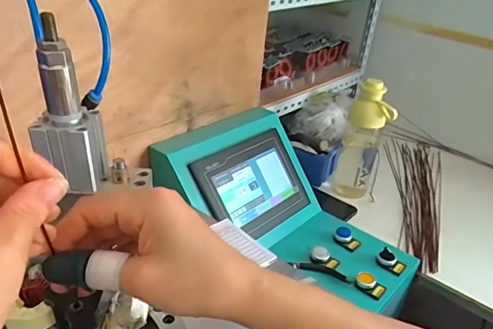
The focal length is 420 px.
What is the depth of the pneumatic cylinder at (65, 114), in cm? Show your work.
Edge pixels: (46, 11), (77, 194)
Actual size ≈ 14.6 cm
Size in pixels = √((77 − 46)² + (194 − 11)²) = 186 px
Depth = focal length × actual size / size in pixels = 420 × 14.6 / 186 = 33.0 cm
